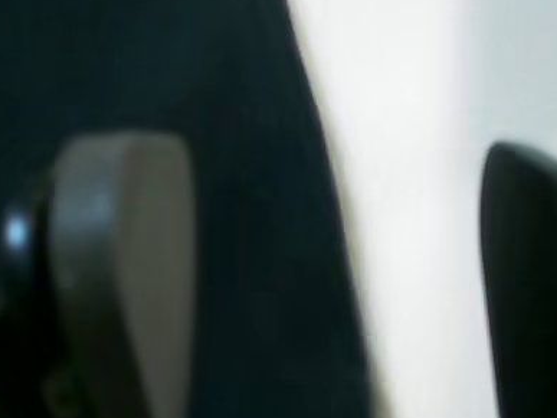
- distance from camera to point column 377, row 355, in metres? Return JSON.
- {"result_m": 0.209}
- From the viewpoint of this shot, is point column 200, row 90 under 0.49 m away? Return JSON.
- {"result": true}
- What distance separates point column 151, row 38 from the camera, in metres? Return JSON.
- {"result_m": 0.197}
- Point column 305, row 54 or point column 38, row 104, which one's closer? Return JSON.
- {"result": "point column 38, row 104"}
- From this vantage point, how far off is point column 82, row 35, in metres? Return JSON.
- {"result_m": 0.195}
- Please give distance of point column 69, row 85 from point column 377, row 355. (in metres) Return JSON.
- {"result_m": 0.103}
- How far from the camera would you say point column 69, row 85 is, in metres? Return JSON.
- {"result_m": 0.191}
